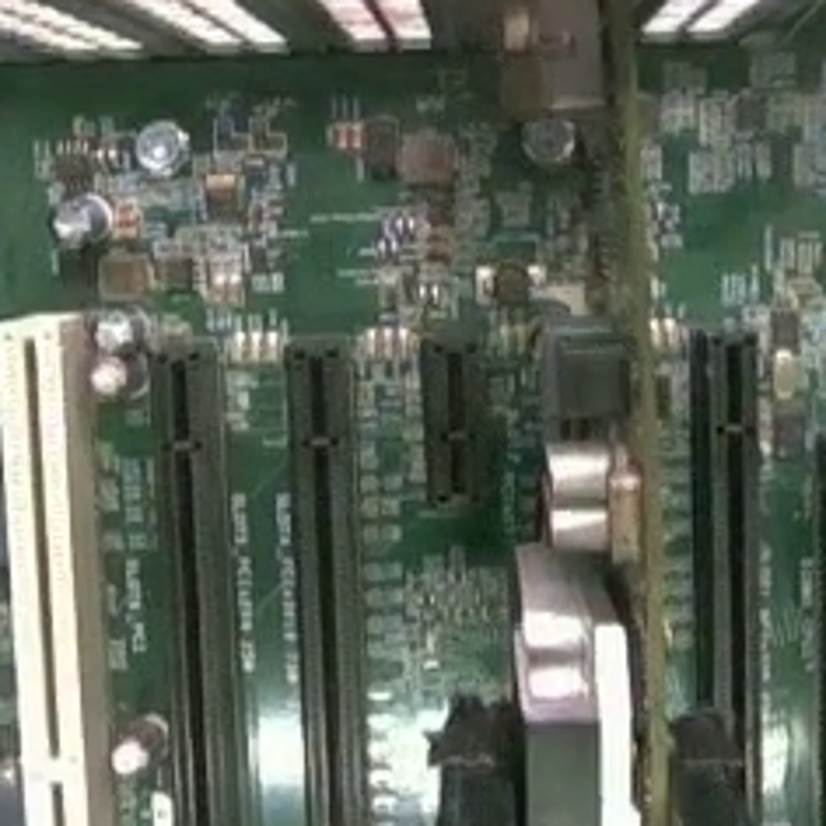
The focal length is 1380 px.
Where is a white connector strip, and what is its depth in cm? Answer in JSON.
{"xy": [43, 344], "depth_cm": 19.8}
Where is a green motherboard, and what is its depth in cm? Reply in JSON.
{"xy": [348, 257], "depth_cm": 21.1}
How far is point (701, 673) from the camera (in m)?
0.213
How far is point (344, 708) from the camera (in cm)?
21.5
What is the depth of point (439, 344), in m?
0.207
